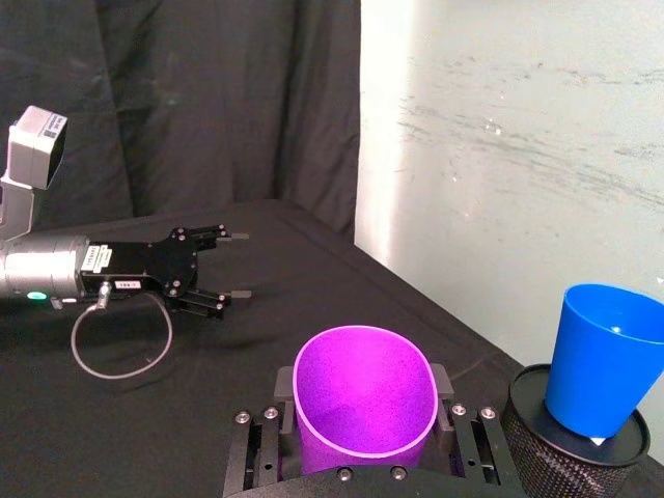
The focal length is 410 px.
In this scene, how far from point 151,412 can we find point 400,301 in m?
0.330

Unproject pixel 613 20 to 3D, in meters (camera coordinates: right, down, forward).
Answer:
(0.381, -0.310, 0.547)

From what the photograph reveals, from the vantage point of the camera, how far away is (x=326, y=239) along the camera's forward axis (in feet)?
2.387

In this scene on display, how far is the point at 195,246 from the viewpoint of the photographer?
0.414m

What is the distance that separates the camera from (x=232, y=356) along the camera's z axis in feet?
1.459

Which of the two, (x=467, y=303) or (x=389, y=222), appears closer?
(x=467, y=303)

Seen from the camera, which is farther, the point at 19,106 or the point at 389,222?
the point at 389,222

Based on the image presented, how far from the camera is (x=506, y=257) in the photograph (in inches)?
30.57

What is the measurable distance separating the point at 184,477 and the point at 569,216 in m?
0.642

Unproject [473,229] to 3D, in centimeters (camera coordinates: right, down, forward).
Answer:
(29.2, -4.1, 83.8)

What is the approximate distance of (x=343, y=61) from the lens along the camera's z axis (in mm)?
852

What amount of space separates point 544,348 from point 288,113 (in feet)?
2.252

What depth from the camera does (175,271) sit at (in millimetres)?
379

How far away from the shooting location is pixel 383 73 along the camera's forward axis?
0.994 meters

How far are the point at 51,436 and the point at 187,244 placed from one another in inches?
7.88

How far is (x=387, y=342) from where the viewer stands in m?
0.163

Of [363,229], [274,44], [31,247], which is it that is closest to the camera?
[31,247]

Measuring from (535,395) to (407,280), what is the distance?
0.795m

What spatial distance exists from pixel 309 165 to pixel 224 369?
597 millimetres

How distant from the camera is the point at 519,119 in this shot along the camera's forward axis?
698 mm

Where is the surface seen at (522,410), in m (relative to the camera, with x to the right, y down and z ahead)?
(0.128, 0.107, 0.271)

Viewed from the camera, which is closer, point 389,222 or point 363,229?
point 389,222

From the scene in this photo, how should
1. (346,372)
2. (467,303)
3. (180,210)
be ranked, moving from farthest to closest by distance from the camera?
(467,303) → (180,210) → (346,372)
